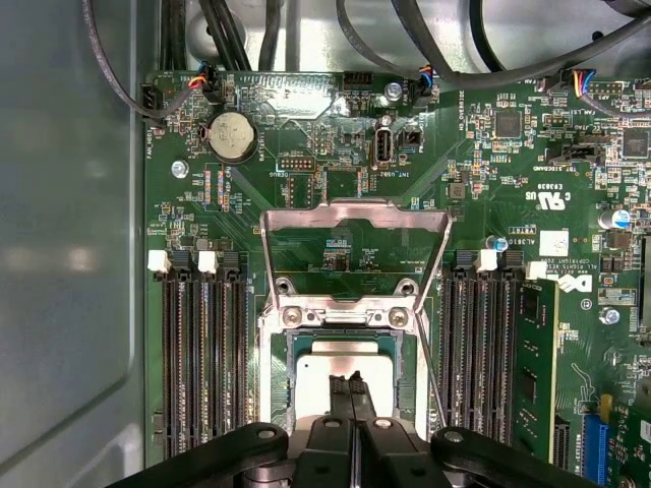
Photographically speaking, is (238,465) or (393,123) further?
(393,123)

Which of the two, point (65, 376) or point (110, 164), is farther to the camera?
point (110, 164)

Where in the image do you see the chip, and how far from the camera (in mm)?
[326,356], 173 mm

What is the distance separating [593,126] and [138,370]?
0.757 feet

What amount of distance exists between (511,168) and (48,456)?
0.670ft

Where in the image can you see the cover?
(296, 214)

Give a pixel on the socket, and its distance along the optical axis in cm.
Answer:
[273, 367], 18.0 cm

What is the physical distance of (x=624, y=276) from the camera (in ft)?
0.59

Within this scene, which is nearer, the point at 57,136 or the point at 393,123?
the point at 57,136

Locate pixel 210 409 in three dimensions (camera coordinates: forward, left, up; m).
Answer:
(0.180, 0.051, -0.071)

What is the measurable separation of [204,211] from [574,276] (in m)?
0.17

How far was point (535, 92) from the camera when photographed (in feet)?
0.59

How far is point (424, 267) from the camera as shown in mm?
181

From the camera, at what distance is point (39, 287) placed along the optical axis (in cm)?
11.6

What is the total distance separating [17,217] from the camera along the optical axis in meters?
0.11

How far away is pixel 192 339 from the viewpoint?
179mm

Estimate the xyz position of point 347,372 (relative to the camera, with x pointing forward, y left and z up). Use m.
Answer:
(0.169, -0.010, -0.051)

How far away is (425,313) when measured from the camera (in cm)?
18.0

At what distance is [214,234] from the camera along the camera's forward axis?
0.593ft

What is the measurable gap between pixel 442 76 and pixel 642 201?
0.361ft
